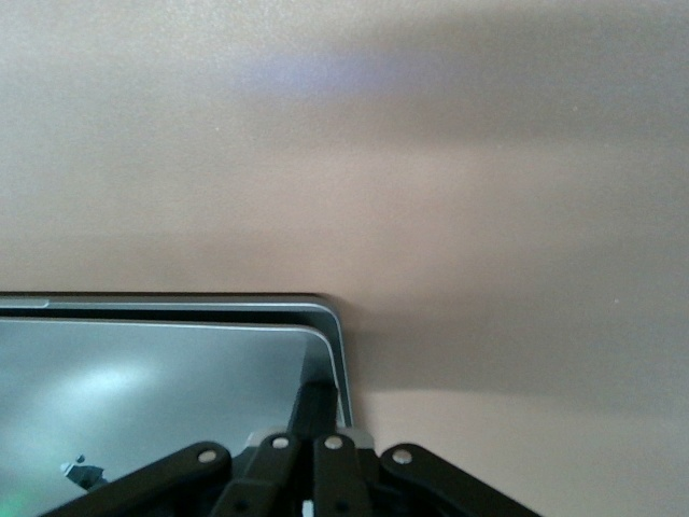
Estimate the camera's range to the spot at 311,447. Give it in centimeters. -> ~12.5 centimeters
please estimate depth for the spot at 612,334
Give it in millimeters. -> ~153 millimeters
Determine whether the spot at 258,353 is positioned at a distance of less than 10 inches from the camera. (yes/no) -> yes
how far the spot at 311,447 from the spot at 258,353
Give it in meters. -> ~0.052 meters
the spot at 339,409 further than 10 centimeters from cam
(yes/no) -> yes
